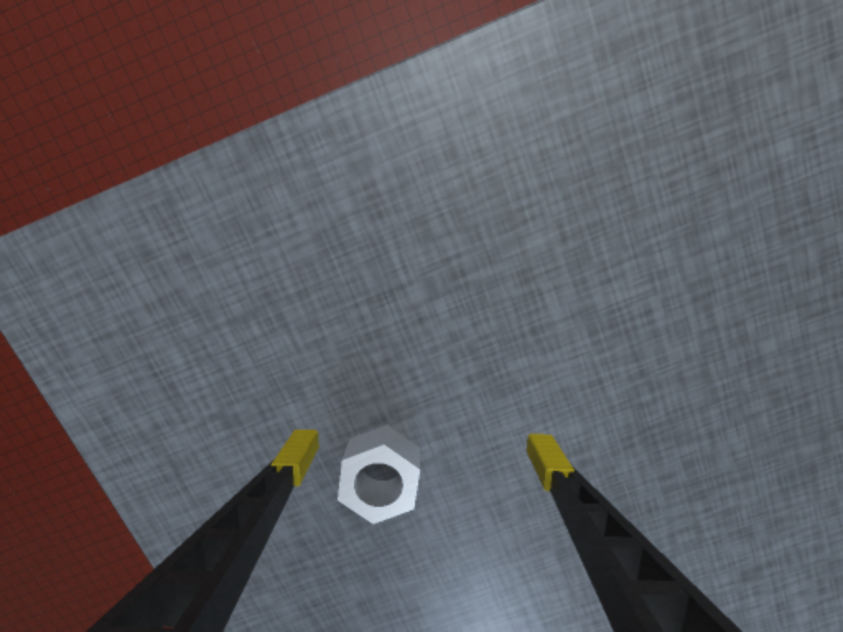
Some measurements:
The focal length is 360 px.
If the jaws kept going straight ahead, would they pass within 3.8 cm of the nut? Format: JSON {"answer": false}
What's the vertical misalignment between the gripper heading and the surface at (407, 527), seen in the wrist cam? (Unit: centimeters) Format: JSON Use signs: + is up. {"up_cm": -9}
Report fingertip-to-surface at (832, 288) range. (Unit: centimeters) Format: JSON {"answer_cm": 22}
